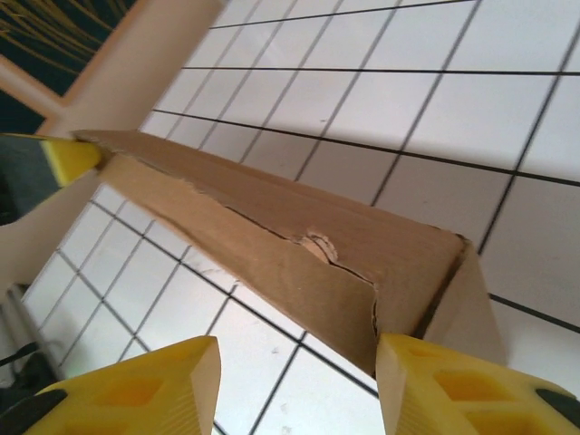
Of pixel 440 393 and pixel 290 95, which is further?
pixel 290 95

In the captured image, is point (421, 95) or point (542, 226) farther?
point (421, 95)

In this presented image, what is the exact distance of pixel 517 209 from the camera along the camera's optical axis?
267 millimetres

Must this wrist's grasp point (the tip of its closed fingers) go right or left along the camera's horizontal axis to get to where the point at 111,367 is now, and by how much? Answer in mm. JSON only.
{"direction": "left", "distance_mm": 38}

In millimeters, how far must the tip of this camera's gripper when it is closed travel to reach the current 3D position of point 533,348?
208

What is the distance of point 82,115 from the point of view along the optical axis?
2.070 feet

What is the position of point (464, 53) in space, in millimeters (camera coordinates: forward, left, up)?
(357, -176, 169)

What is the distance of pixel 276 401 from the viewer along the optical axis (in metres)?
0.295

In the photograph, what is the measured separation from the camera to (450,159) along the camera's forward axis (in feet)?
1.028

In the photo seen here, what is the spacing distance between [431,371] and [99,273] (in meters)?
0.542

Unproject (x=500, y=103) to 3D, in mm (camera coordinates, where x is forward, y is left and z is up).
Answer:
(312, -186, 103)

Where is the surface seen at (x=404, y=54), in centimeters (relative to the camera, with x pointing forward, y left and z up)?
(39.8, -12.9, 18.6)

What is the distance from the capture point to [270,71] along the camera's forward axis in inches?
20.51

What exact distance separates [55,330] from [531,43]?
2.186ft

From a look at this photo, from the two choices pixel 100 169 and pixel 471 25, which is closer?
pixel 100 169

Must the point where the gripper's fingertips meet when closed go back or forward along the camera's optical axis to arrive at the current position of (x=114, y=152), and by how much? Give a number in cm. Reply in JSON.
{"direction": "forward", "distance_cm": 16.0}

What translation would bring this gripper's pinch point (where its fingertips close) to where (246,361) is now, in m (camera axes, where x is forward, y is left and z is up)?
(0.234, 0.042, -0.094)

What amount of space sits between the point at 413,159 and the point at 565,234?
134 millimetres

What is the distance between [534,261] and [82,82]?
704 millimetres

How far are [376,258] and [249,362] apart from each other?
0.858 feet

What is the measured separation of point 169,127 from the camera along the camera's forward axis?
604 millimetres

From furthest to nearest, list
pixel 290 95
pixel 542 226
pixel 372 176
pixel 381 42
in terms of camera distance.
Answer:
pixel 290 95, pixel 381 42, pixel 372 176, pixel 542 226

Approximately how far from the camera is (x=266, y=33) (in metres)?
0.575

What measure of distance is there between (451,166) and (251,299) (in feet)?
0.732

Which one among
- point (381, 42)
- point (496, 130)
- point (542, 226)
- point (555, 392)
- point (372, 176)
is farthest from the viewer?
point (381, 42)

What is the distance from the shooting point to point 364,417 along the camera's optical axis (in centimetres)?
25.7

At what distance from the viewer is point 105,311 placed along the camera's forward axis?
0.468 meters
